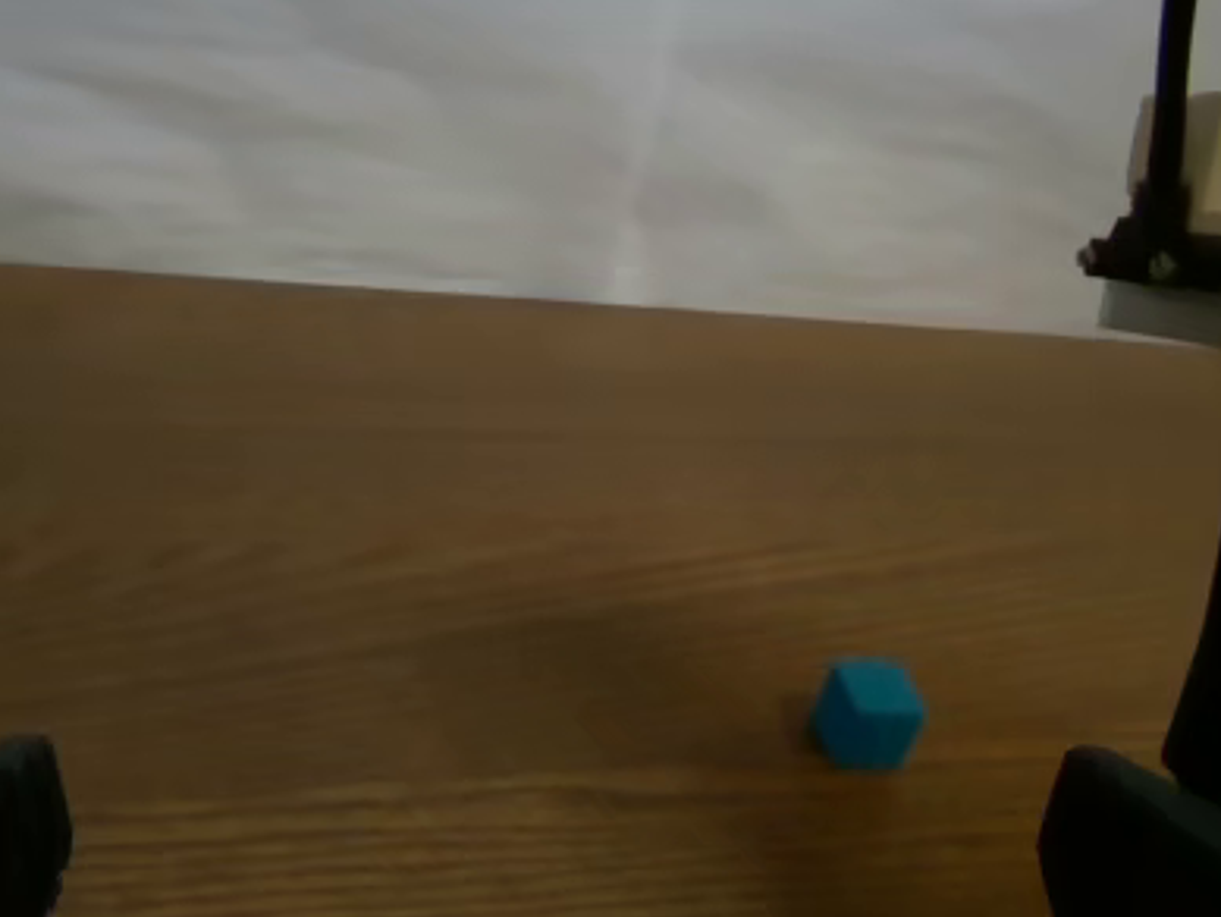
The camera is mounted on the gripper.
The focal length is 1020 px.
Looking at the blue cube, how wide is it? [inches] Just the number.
1.5
